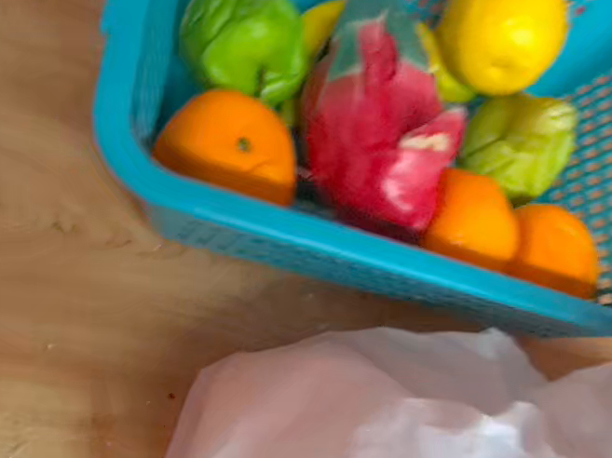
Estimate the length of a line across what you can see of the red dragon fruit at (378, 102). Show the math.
Actual size ≈ 9.2 cm
Edge pixels: (307, 77), (463, 133)
Size in pixels = √((463 − 307)² + (133 − 77)²) = 166 px
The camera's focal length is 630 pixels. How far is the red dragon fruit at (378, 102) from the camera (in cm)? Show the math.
Distance = focal length × actual size ÷ size in pixels = 630 × 9.2 ÷ 166 = 34.9 cm
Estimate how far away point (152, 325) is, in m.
0.325
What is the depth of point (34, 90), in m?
0.334
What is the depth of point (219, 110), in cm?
31.5
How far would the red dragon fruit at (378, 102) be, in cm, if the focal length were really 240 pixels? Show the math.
Distance = focal length × actual size ÷ size in pixels = 240 × 9.2 ÷ 166 = 13.3 cm
